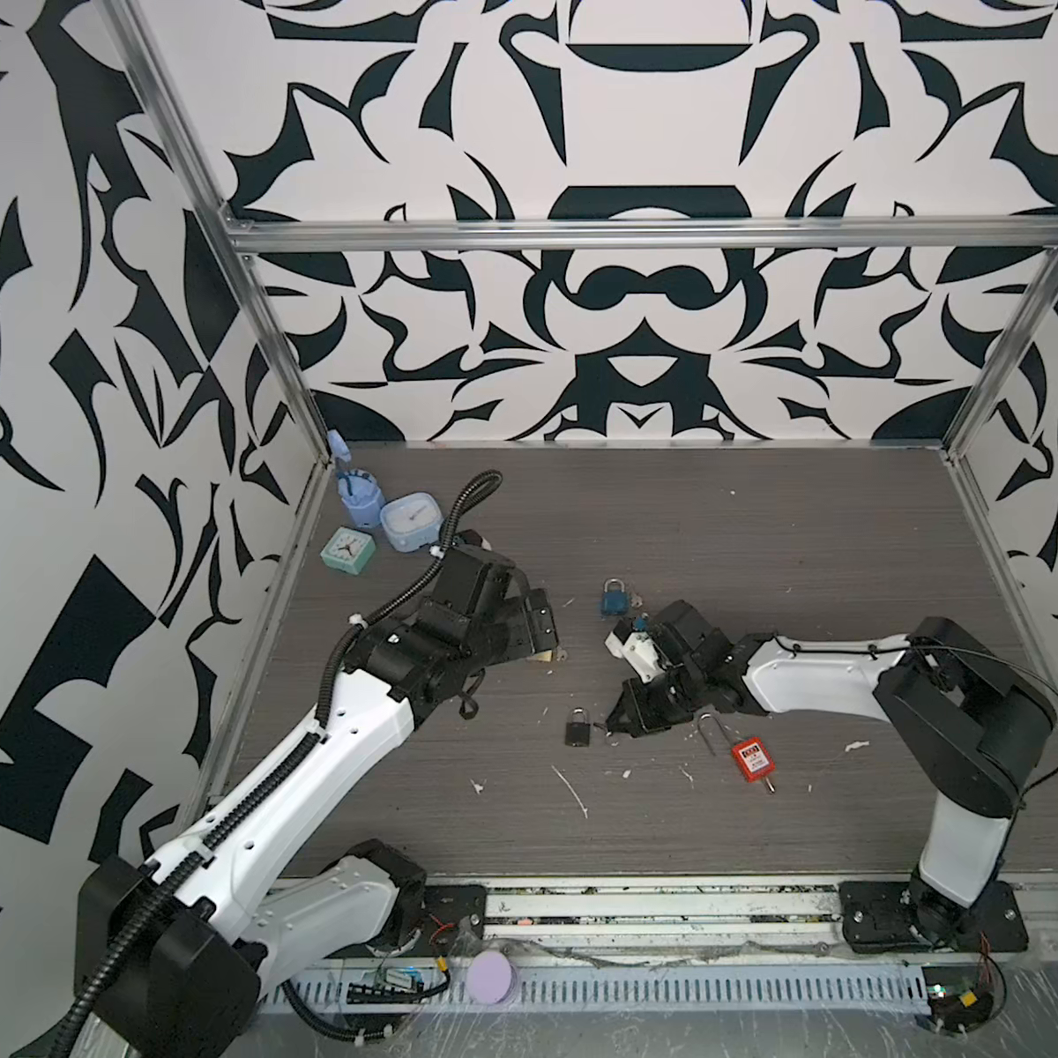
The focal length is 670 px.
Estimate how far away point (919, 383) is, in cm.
120.6
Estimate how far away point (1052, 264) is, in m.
0.985
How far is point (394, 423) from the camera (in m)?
1.253
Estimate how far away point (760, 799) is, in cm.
84.5
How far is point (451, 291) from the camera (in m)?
1.042
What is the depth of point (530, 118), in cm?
85.2
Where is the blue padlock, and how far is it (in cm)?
(614, 603), 101.7 cm
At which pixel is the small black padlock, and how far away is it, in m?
(578, 731), 0.888 m
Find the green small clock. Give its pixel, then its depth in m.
(347, 549), 1.057 m
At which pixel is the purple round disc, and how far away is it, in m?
(491, 979), 0.643 m
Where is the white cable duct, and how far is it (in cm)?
(291, 991), 70.5 cm
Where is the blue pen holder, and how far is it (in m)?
(362, 495), 1.061 m
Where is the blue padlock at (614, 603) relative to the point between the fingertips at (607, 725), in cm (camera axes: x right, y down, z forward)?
0.9, -14.5, 12.9
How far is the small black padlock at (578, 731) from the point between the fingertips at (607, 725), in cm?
4.0
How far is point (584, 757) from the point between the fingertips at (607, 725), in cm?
5.2
